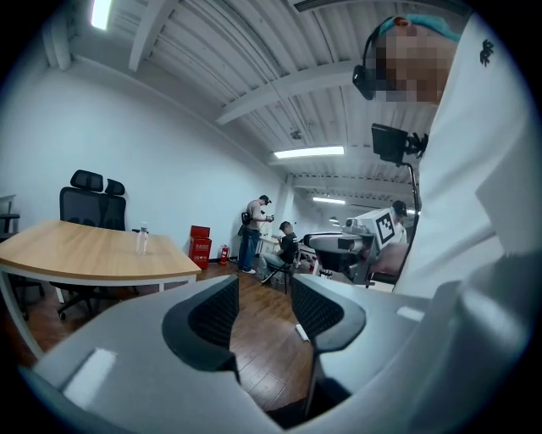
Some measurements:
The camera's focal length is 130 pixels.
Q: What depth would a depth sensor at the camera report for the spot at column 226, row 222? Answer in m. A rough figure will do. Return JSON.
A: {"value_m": 2.2}
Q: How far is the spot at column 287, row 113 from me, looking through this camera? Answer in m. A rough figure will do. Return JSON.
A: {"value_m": 1.6}
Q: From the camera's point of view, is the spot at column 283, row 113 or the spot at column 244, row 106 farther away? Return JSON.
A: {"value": "spot at column 283, row 113"}
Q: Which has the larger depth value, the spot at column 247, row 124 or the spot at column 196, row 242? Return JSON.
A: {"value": "spot at column 247, row 124"}
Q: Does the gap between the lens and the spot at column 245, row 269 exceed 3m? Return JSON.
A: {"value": false}
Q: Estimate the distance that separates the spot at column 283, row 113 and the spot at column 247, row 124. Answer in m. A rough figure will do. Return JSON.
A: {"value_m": 0.7}
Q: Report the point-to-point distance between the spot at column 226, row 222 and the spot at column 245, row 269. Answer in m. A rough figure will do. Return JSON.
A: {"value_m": 0.9}
